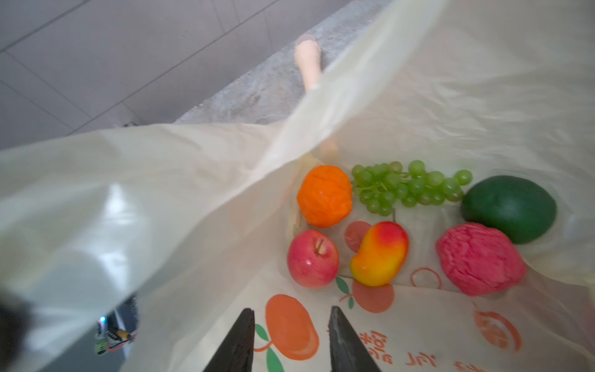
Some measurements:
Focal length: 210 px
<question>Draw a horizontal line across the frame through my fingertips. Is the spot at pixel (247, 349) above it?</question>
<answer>No.</answer>
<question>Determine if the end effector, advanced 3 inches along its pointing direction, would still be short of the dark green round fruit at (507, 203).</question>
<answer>yes</answer>
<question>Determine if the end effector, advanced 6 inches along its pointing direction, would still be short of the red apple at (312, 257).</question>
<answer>no</answer>
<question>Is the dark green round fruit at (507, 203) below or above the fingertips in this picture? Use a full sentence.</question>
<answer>In the picture, the dark green round fruit at (507, 203) is above the fingertips.</answer>
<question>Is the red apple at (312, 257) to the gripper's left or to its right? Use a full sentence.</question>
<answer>For alignment with the red apple at (312, 257), the direction of travel is right.</answer>
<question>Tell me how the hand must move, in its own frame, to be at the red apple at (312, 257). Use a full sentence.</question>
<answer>It's 0.9 inches to the right, 2.7 inches down and 4.3 inches forward in the gripper's frame.</answer>
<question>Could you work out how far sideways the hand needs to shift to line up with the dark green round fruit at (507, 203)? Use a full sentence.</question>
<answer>With respect to the gripper tips, the lateral displacement of the dark green round fruit at (507, 203) is 8.7 inches to the right.</answer>
